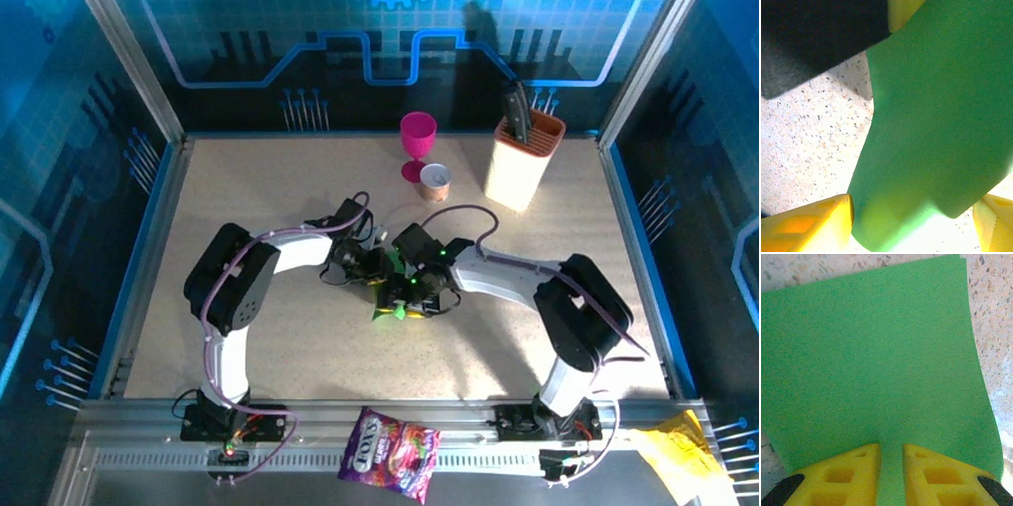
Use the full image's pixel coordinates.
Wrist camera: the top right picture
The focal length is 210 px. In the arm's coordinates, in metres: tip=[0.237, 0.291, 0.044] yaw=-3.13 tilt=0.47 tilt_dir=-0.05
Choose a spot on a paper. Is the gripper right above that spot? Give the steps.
Paper: at (961, 94)
Spot straight below the gripper: (915, 200)
Error right in the image: about 0.012 m
Error up in the image: about 0.046 m
Image right, in the arm's axes = (cos(yaw), sin(yaw)) = (cos(-3.13), sin(-3.13)) = (-1.000, -0.012)
Image up, in the arm's axes = (-sin(yaw), cos(yaw)) = (0.012, -1.000)
Move = error right * image right + error up * image up = 0.012 * (-1.000, -0.012) + 0.046 * (0.012, -1.000) = (-0.011, -0.046) m
New position = tip + move = (0.237, 0.291) + (-0.011, -0.046) = (0.226, 0.245) m
Distance to move = sqrt((-0.011)^2 + (-0.046)^2) = 0.047 m
Lined up (within 0.02 m)? 0.047 >= 0.02, so no
